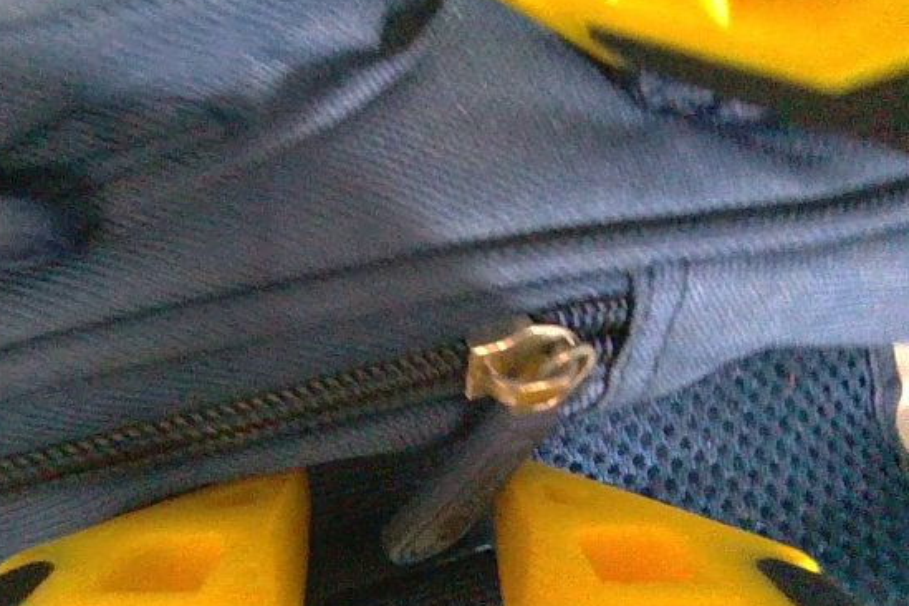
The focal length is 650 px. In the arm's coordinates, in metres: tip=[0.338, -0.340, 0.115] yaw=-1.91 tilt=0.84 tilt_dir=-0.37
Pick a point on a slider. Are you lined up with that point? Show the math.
Slider: at (529, 363)
Spot straight below the gripper: (396, 500)
Error right in the picture ≈ 0.015 m
Error up in the picture ≈ 0.014 m
Picture right, in the arm's axes = (cos(yaw), sin(yaw)) = (cos(-1.91), sin(-1.91)) = (-0.333, -0.943)
Picture up, in the arm's axes = (-sin(yaw), cos(yaw)) = (0.943, -0.333)
Move = error right · picture right + error up · picture up = 0.015 · (-0.333, -0.943) + 0.014 · (0.943, -0.333) = (0.008, -0.019) m
Target = tip + move = (0.338, -0.340) + (0.008, -0.019) = (0.346, -0.359) m
Distance to move = √(0.008² + (-0.019)²) = 0.021 m
Lined up (within 0.02 m)? 0.021 ≥ 0.02, so no
